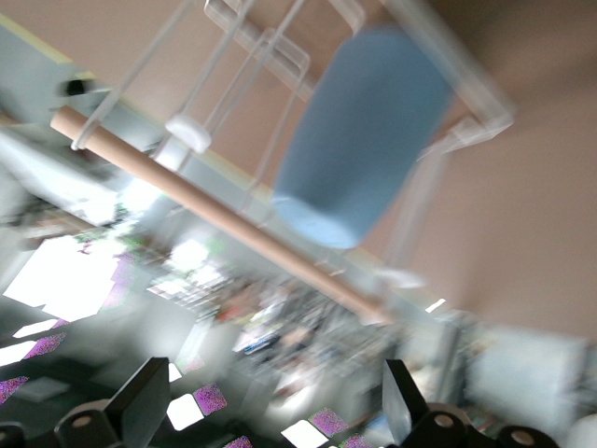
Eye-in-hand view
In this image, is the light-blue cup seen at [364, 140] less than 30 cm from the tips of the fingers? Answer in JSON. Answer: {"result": true}
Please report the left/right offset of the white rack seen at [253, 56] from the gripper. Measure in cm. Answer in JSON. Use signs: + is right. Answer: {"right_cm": -3.4}
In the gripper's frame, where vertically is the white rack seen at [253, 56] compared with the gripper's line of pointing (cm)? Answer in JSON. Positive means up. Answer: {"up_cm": 20.4}
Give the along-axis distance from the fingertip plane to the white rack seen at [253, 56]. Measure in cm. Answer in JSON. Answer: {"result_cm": 18.4}
